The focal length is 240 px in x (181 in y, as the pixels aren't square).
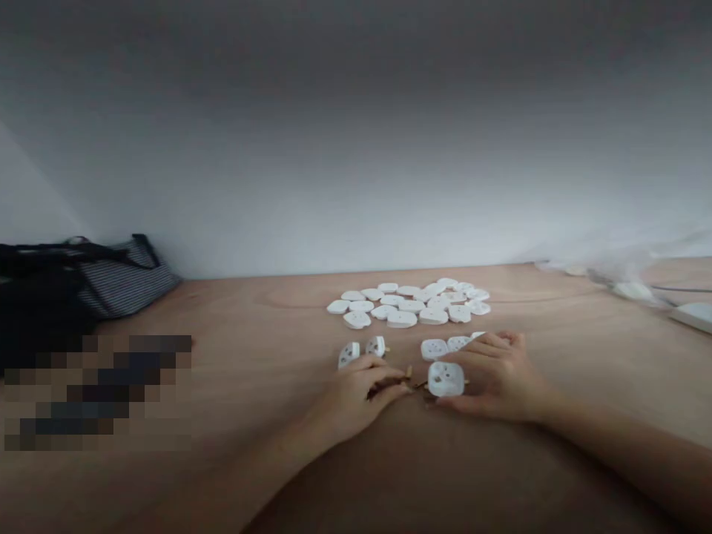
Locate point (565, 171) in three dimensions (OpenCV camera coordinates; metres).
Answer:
(0.482, -0.298, 0.474)

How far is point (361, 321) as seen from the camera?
16.88 inches

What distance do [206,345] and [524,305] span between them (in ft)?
1.837

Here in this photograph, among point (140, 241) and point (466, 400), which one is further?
point (140, 241)

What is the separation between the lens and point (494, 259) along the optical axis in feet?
1.988

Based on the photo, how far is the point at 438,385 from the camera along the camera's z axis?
246mm

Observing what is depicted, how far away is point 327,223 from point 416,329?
1.751 feet

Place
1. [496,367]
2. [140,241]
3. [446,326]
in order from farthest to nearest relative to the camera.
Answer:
[140,241] → [446,326] → [496,367]

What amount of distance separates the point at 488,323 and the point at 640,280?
0.347m

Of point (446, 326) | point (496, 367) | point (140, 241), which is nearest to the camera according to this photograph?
point (496, 367)

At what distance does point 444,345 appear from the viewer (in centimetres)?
33.5

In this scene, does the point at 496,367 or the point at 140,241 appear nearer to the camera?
the point at 496,367

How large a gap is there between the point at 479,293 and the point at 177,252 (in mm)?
1044

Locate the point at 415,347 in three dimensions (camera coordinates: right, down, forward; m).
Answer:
(0.087, 0.161, 0.348)

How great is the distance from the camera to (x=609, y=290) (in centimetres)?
40.5

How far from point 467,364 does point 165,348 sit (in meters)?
0.482

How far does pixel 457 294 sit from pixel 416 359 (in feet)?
0.709

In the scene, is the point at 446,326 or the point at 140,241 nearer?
the point at 446,326

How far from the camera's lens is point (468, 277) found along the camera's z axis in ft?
1.810

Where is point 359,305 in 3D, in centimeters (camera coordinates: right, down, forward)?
(0.9, 10.1, 48.4)

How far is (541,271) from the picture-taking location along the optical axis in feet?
1.735

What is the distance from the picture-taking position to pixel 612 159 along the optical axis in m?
0.420

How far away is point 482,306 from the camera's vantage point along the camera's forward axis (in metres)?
0.416
